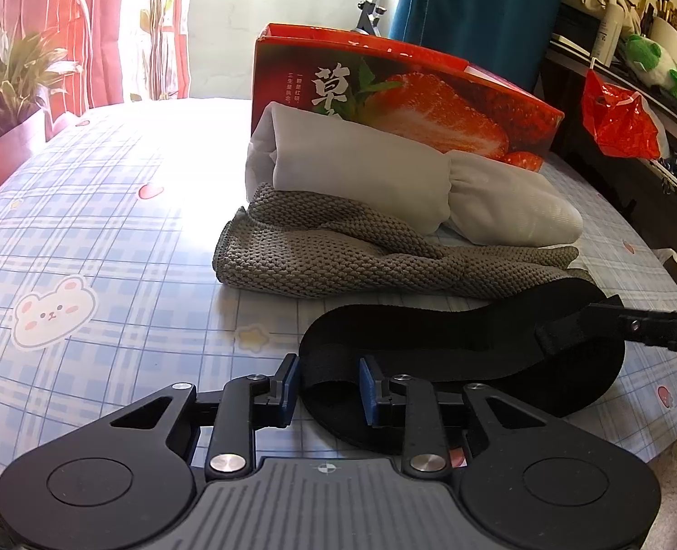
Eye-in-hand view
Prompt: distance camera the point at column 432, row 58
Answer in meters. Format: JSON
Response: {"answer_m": 0.411}

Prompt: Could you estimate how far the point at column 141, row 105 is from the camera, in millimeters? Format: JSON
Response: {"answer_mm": 428}

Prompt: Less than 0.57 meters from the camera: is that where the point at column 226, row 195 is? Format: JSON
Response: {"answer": true}

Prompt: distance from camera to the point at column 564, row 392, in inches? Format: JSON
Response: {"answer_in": 6.4}

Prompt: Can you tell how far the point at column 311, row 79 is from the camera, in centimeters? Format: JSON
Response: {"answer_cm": 23.0}

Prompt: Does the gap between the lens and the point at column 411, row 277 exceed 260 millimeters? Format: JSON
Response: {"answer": false}

